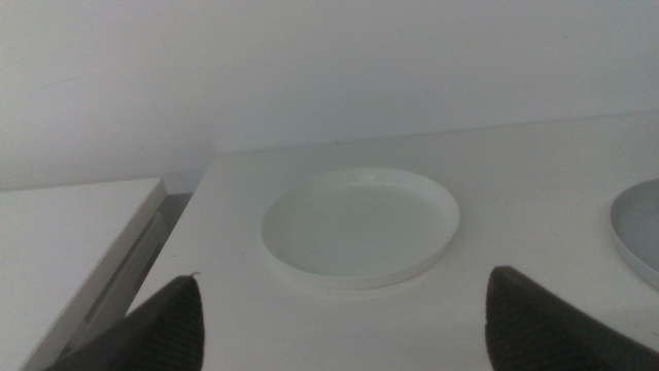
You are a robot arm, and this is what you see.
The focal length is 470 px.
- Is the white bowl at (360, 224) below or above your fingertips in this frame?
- above
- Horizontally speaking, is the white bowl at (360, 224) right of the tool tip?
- yep
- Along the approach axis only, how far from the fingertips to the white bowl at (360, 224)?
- 30.9 centimeters
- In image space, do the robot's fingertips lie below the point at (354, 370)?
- nope
